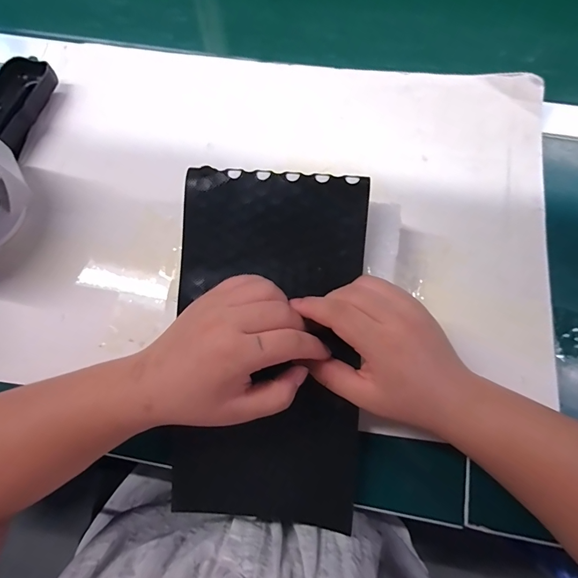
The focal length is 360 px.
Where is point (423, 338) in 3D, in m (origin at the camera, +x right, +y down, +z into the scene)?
(0.080, 0.029, 0.214)

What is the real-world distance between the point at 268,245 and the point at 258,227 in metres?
0.01

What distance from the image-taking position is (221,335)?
0.20 meters

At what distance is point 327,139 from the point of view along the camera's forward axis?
0.35m

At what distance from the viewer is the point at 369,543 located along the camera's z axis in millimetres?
269

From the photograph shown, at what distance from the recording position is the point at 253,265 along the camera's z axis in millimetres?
266

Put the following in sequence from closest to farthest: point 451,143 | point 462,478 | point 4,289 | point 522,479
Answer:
1. point 522,479
2. point 462,478
3. point 4,289
4. point 451,143

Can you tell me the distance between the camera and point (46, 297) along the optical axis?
0.31m

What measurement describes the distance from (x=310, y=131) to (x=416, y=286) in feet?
0.60

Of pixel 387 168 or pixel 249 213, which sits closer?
pixel 249 213

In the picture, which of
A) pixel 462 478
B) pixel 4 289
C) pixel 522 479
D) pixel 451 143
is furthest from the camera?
pixel 451 143

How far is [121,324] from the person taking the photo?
0.30m

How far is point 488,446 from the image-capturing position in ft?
0.72

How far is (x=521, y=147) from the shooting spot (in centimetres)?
33.7

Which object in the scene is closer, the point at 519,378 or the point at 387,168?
the point at 519,378

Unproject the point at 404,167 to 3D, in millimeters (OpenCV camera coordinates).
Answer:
(110, -116, 340)

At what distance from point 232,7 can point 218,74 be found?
2.110 feet

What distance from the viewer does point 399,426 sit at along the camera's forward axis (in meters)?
0.27

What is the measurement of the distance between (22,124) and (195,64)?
184mm

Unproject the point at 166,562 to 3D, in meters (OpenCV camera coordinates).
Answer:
(-0.084, 0.188, 0.245)

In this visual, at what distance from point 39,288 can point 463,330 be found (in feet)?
1.20

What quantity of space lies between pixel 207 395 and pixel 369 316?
0.10 m

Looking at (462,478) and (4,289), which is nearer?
(462,478)
